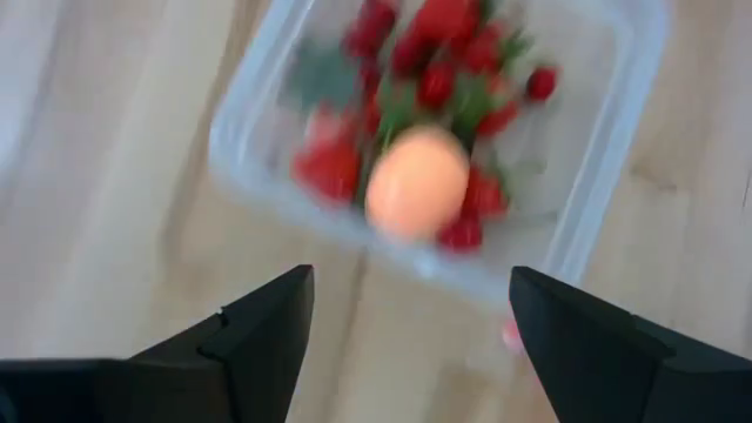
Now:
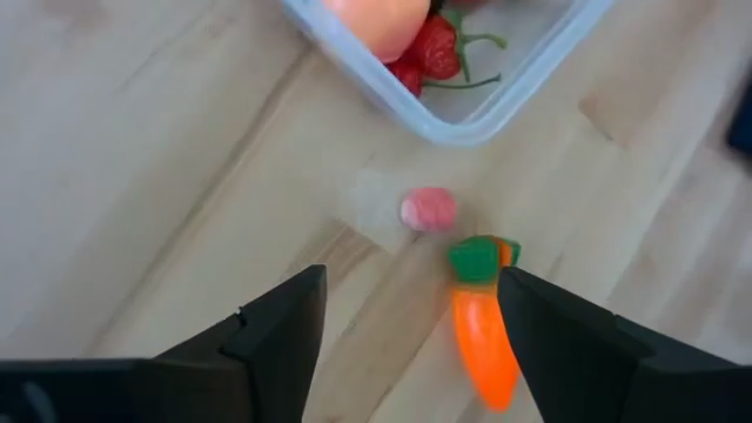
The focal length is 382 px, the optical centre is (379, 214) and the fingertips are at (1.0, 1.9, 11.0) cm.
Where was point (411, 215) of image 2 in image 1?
[513, 338]
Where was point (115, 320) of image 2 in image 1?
out of view
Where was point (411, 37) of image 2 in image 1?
[459, 203]
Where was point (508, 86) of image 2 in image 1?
[574, 221]
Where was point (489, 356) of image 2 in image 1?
out of view
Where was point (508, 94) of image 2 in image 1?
[578, 230]
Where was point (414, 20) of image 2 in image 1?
[457, 190]
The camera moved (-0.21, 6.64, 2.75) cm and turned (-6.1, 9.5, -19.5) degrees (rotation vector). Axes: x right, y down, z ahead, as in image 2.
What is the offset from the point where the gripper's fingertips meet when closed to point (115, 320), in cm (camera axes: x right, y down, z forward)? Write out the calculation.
Same point in image 1: out of view, so can't triangulate
Depth by eye ≈ 18.4 cm
Right of the camera ≈ -12.9 cm
Down from the camera ≈ 5.1 cm
Offset = (right, down, depth) − fingertips = (-12.9, 5.1, 18.4) − (1.0, 1.9, 11.0) = (-13.9, 3.2, 7.4) cm
Between the fingers? no
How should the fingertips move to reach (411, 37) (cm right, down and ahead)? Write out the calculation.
Same point in image 1: (459, 203)
Lens distortion: small
With the camera's turn undone = (459, 203) rotated by (6.1, -9.5, 19.5) degrees = (402, 180)
Shift in y = 180 − 37 = 143 px
Pixels from centre = 180 − 214 = -34 px
Depth = (focal length × move down − pixels from centre × move ahead) ÷ shift = (382 × 6.64 − (-34) × 2.75) ÷ 143 = (2536.48 − (-93.5)) ÷ 143 = 2629.98 ÷ 143 = 18.4 cm
Right of the camera = (x − centre x) × depth ÷ focal length = (411 − 379) × 18.4 ÷ 382 = 1.5 cm
Down from the camera = (y − centre y) × depth ÷ focal length = (37 − 214) × 18.4 ÷ 382 = -8.5 cm
Offset = (right, down, depth) − fingertips = (1.5, -8.5, 18.4) − (1.0, 1.9, 11.0) = (0.5, -10.4, 7.4) cm
Between the fingers? no
